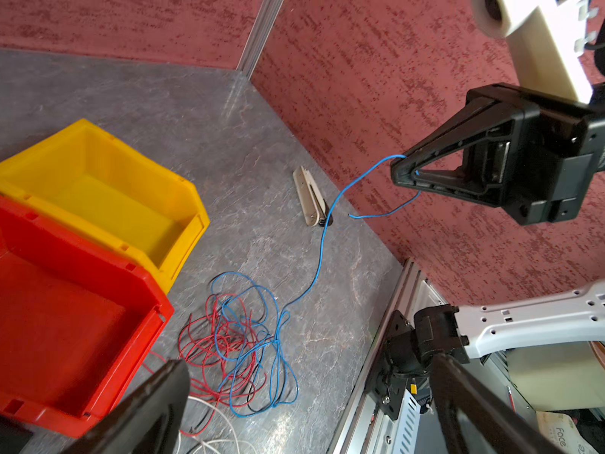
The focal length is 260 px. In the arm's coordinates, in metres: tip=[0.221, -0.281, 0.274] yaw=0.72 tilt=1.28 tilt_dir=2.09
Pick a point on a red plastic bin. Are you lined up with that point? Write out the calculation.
Red plastic bin: pixel (61, 314)
Going straight down, the gripper lands at: (162, 436)
Error right in the picture ≈ -0.130 m
Error up in the picture ≈ 0.086 m
Picture right, in the arm's axes = (cos(yaw), sin(yaw)) = (cos(0.72), sin(0.72)) = (0.752, 0.659)
Picture up, in the arm's axes = (-sin(yaw), cos(yaw)) = (-0.659, 0.752)
Move = error right * picture right + error up * picture up = -0.130 * (0.752, 0.659) + 0.086 * (-0.659, 0.752) = (-0.154, -0.021) m
Target = tip + move = (0.221, -0.281) + (-0.154, -0.021) = (0.067, -0.302) m
Length of the move = sqrt((-0.154)^2 + (-0.021)^2) = 0.155 m
Lined up (within 0.02 m)? 0.155 >= 0.02, so no
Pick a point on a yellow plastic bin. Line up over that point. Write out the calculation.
Yellow plastic bin: pixel (81, 177)
Going straight down, the gripper lands at: (162, 436)
Error right in the picture ≈ -0.192 m
Error up in the picture ≈ 0.245 m
Picture right, in the arm's axes = (cos(yaw), sin(yaw)) = (cos(0.72), sin(0.72)) = (0.752, 0.659)
Picture up, in the arm's axes = (-sin(yaw), cos(yaw)) = (-0.659, 0.752)
Move = error right * picture right + error up * picture up = -0.192 * (0.752, 0.659) + 0.245 * (-0.659, 0.752) = (-0.306, 0.058) m
Target = tip + move = (0.221, -0.281) + (-0.306, 0.058) = (-0.085, -0.223) m
Length of the move = sqrt((-0.306)^2 + 0.058^2) = 0.311 m
Already lined up (within 0.02 m)? 0.311 >= 0.02, so no
